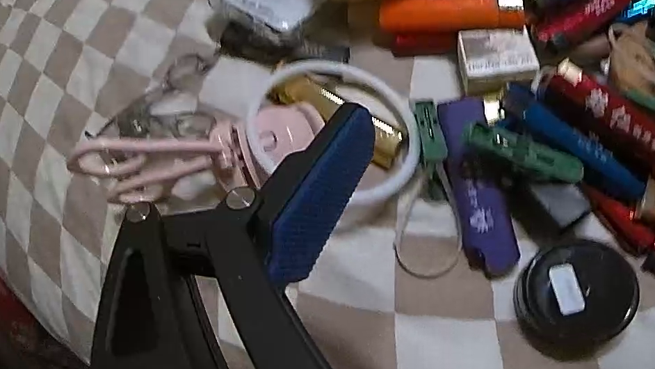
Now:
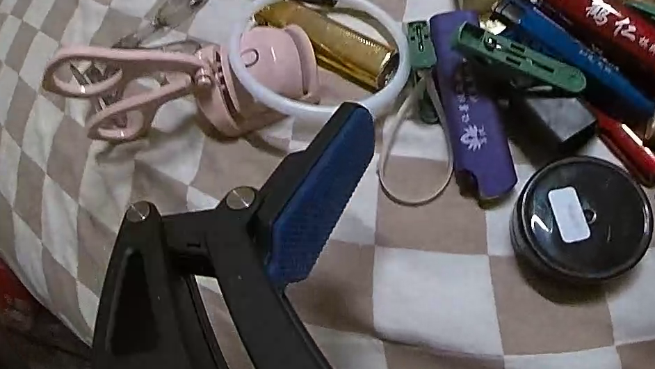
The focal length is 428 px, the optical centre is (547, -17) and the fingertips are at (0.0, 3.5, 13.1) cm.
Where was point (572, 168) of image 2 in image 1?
[570, 248]
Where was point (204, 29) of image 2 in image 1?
[214, 95]
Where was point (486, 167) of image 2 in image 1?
[492, 245]
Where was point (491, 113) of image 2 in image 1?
[497, 197]
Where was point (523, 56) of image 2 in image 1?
[528, 151]
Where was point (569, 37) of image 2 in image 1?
[569, 128]
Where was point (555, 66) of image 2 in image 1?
[556, 157]
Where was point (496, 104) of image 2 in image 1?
[501, 187]
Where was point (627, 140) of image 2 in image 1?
[618, 216]
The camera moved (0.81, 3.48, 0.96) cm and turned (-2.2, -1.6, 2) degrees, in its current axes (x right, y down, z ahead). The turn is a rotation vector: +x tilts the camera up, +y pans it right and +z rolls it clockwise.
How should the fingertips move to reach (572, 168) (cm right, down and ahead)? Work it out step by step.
In image 1: (570, 248)
Lens distortion: too large to triangulate
Depth ~ 14.4 cm
Right of the camera ~ 0.9 cm
Down from the camera ~ 6.7 cm
From the fingertips = (right, down, depth) - fingertips = (0.9, 6.7, 14.4) - (0.0, 3.5, 13.1) = (0.9, 3.2, 1.3) cm
Between the fingers? no
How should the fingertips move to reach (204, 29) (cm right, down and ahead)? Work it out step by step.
In image 1: (214, 95)
Lens distortion: too large to triangulate
Depth ~ 16.6 cm
Right of the camera ~ -17.6 cm
Down from the camera ~ 2.4 cm
From the fingertips = (right, down, depth) - fingertips = (-17.6, 2.4, 16.6) - (0.0, 3.5, 13.1) = (-17.6, -1.1, 3.5) cm
Between the fingers? no
